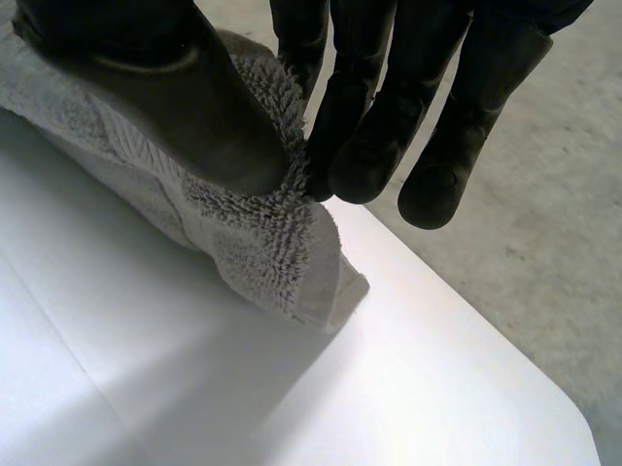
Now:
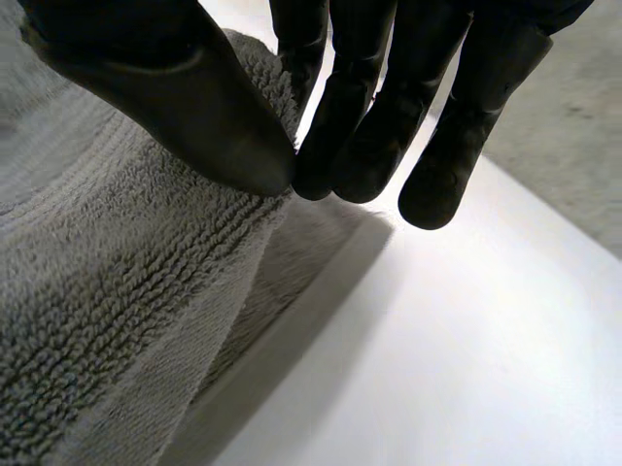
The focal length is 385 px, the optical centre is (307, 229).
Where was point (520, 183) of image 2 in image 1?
[470, 303]
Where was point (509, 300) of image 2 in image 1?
[455, 421]
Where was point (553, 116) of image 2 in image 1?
[495, 253]
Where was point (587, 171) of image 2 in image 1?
[522, 300]
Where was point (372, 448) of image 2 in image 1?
out of view
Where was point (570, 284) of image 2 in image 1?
[505, 405]
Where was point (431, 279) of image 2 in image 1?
[393, 402]
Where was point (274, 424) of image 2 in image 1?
out of view
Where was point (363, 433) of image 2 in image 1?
out of view
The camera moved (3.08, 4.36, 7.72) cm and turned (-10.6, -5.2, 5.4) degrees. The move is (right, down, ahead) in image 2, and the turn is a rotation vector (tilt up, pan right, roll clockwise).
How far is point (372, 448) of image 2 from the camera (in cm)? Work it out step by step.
Match in image 1: out of view, so can't triangulate
Depth by eye ≈ 15.8 cm
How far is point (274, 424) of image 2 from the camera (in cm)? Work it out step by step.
Match in image 1: out of view, so can't triangulate
Depth by eye ≈ 14.6 cm
